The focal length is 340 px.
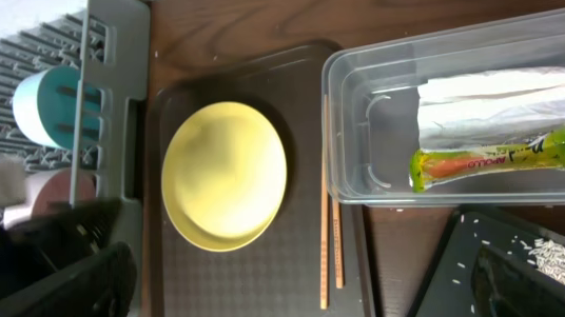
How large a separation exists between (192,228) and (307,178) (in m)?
0.171

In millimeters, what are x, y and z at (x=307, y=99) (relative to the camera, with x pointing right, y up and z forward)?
(30, 72, 412)

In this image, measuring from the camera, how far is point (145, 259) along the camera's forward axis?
49.1 cm

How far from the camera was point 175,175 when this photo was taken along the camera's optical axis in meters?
0.484

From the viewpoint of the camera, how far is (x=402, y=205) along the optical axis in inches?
13.87

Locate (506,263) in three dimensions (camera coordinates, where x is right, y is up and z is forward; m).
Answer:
(0.054, -0.025, 0.079)

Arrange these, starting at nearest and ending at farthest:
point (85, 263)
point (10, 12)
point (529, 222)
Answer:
point (85, 263)
point (529, 222)
point (10, 12)

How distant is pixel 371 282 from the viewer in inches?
14.10

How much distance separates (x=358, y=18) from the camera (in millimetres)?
399

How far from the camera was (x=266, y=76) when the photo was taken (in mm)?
442

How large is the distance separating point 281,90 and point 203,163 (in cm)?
14.5

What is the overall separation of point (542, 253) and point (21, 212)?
1.805 ft

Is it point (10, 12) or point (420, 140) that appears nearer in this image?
point (420, 140)

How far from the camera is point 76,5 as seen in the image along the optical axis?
567mm

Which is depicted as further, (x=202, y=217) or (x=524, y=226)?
(x=202, y=217)

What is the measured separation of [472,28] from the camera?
279 mm

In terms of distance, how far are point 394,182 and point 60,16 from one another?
52.0 cm

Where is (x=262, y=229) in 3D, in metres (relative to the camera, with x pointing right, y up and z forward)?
(-0.022, -0.083, 0.407)

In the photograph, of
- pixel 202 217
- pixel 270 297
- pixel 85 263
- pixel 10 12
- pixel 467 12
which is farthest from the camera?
pixel 10 12

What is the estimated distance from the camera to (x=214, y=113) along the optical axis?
467 millimetres

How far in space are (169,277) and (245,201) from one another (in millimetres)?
154

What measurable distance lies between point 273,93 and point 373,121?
135 mm

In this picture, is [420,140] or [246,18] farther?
[246,18]
